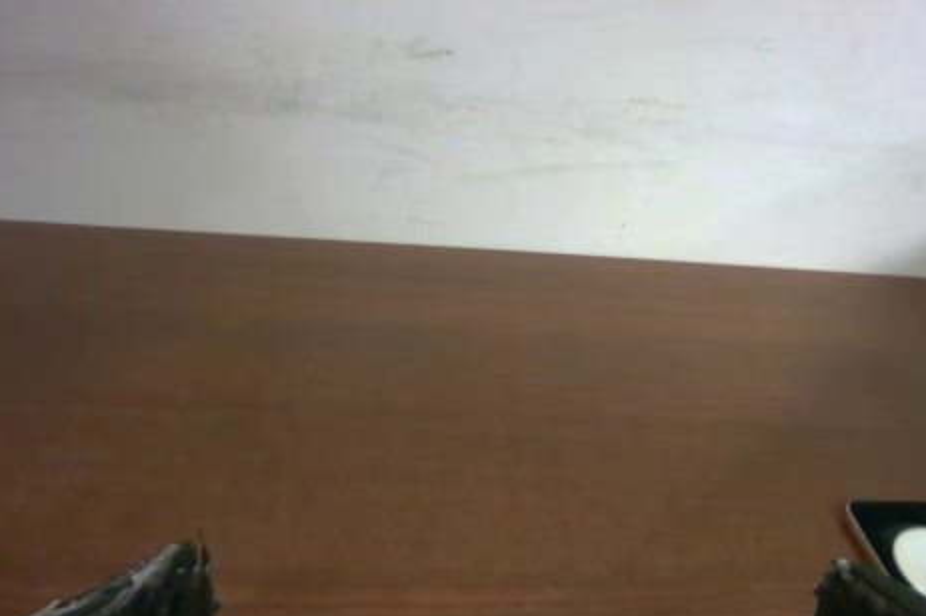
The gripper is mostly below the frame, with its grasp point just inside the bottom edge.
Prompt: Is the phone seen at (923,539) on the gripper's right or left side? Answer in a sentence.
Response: Relative to my fingers, the phone seen at (923,539) is on my right.

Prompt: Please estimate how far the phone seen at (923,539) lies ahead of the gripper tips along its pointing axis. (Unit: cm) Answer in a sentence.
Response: Ignoring sideways offset, the phone seen at (923,539) is ahead of the fingertips along the gripper's axis by 19.1 centimeters.

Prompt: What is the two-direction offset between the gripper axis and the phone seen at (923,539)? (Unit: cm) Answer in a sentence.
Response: The in-plane displacement from the gripper axis to the phone seen at (923,539) amounts to 20.6 centimeters to the right and 15.9 centimeters down.

